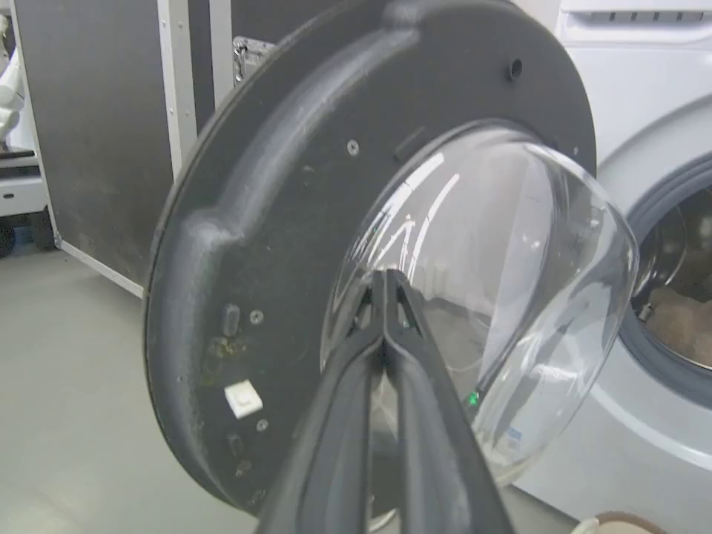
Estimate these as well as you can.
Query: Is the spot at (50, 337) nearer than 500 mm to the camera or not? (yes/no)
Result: No.
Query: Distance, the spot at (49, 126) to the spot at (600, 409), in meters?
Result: Roughly 1.502 m.
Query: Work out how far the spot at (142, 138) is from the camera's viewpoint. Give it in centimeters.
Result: Roughly 78.5 cm.
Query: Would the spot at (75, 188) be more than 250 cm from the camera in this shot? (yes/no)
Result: No.
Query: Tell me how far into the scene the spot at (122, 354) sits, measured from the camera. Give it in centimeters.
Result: Roughly 105.3 cm.
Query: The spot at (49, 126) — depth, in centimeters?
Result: Roughly 107.6 cm.
